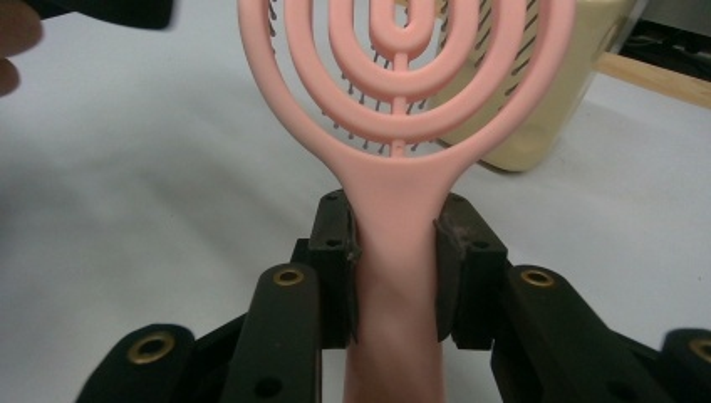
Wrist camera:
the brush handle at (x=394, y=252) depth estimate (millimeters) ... 75
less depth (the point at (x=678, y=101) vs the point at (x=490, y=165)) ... point at (x=490, y=165)
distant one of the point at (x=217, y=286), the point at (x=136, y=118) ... point at (x=136, y=118)
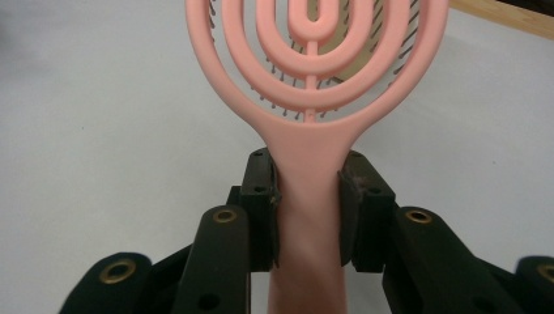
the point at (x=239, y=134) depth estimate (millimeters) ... 206
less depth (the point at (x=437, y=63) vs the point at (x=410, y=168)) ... point at (x=410, y=168)
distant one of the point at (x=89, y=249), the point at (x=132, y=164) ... point at (x=132, y=164)
